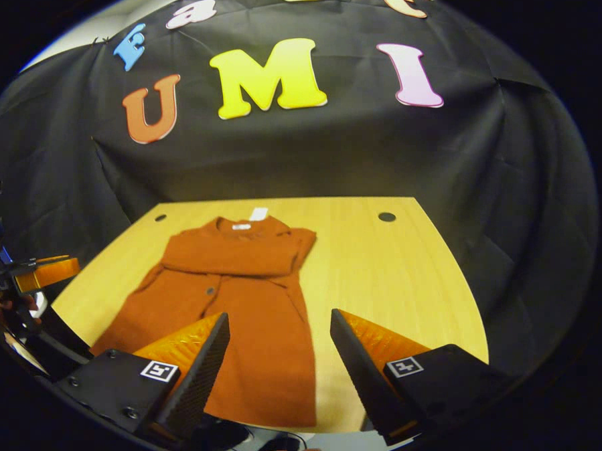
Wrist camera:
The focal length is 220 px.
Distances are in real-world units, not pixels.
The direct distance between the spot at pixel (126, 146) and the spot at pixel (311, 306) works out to 103.2 cm.
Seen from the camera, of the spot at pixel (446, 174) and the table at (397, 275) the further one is the spot at pixel (446, 174).
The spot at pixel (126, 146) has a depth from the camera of 66.8 cm.
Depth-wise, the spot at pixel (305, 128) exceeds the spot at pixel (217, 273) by 18.7 cm.
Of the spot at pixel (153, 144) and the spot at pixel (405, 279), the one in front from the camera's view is the spot at pixel (405, 279).
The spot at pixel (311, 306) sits 37.2 cm from the camera.
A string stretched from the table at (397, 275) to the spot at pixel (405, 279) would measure 2.1 cm.
